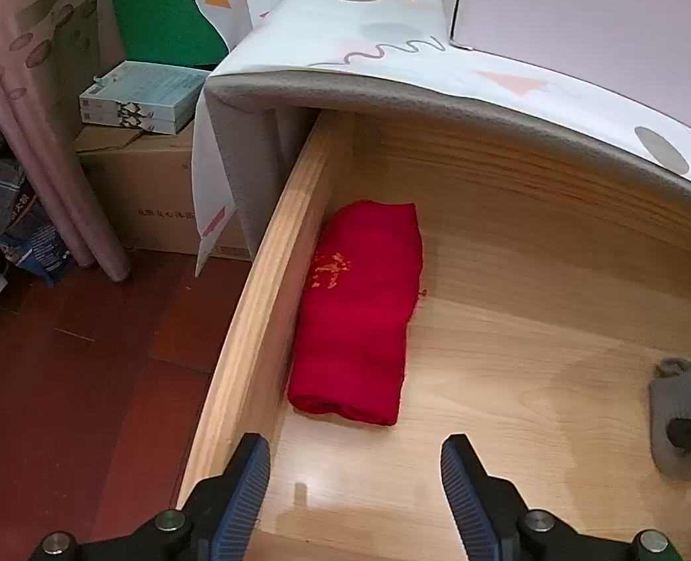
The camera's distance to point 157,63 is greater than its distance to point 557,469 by 357 mm.
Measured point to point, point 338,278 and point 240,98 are 106 mm apart.
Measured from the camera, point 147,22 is 490 mm away.
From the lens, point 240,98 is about 162 mm away.
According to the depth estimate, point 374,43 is 166 mm from the camera.
